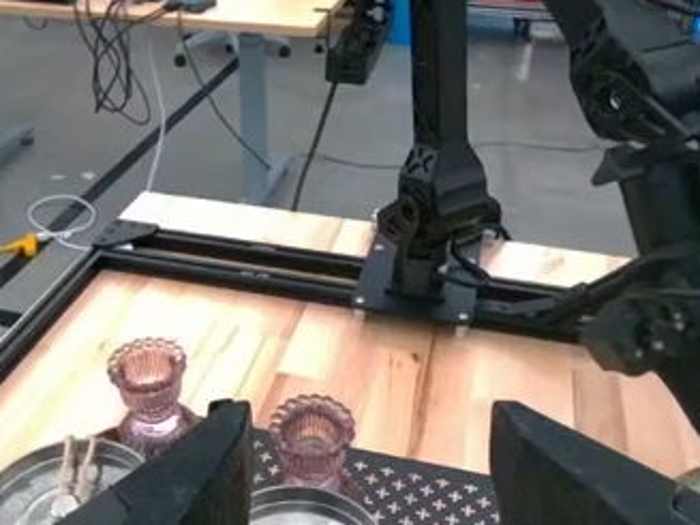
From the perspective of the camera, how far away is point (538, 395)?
678 mm

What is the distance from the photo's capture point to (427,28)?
62.0 centimetres

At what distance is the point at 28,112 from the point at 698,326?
13.936ft

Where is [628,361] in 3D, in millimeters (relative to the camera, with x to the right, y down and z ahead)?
(180, 65, 455)

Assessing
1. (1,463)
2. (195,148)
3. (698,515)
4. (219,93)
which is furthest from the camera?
(219,93)

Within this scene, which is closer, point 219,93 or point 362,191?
point 362,191

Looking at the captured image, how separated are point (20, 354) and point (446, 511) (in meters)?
0.501

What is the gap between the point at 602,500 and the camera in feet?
0.235

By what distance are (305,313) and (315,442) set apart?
456mm

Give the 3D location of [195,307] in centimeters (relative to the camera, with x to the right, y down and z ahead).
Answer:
(-17.6, 5.2, 77.9)

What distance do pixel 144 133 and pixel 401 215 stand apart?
3.372 m

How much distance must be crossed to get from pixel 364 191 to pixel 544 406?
255.3 cm

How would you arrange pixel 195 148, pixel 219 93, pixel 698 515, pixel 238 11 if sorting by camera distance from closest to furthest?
pixel 698 515, pixel 238 11, pixel 195 148, pixel 219 93

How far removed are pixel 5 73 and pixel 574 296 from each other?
4734 mm

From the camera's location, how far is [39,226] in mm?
2974

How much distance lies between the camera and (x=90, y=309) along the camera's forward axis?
76.7 centimetres

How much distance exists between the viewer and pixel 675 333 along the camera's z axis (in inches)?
17.63

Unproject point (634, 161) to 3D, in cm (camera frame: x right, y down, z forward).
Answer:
(18.3, -6.4, 46.3)

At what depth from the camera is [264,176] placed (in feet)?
10.248

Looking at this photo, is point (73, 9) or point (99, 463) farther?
point (73, 9)

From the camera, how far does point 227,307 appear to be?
78.1 cm

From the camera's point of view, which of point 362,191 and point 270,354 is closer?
point 270,354

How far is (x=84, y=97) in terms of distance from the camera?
423.3 cm
